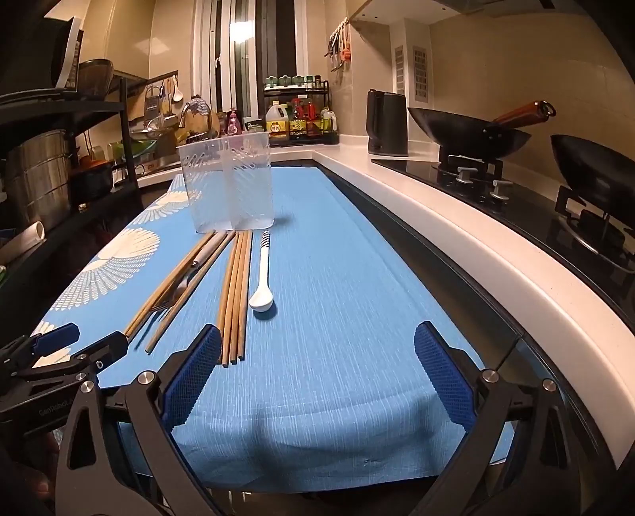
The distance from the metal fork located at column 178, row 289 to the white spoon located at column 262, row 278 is 0.099 m.
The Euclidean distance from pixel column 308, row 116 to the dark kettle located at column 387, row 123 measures 0.705 m.
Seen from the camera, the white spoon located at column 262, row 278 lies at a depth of 0.258 m.
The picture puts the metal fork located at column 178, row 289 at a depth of 0.241 m.
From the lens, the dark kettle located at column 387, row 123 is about 0.731 m away.
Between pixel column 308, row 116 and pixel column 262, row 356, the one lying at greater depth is pixel column 308, row 116.
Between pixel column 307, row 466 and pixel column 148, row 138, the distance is 1.566 m.
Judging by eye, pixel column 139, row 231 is 0.406 m from the camera.
